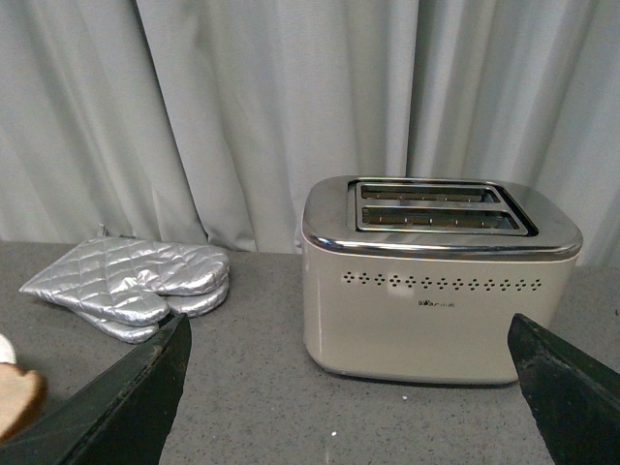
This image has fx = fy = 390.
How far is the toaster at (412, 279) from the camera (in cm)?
34.5
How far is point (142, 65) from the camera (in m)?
0.48
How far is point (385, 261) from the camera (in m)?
0.32
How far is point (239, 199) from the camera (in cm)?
59.5
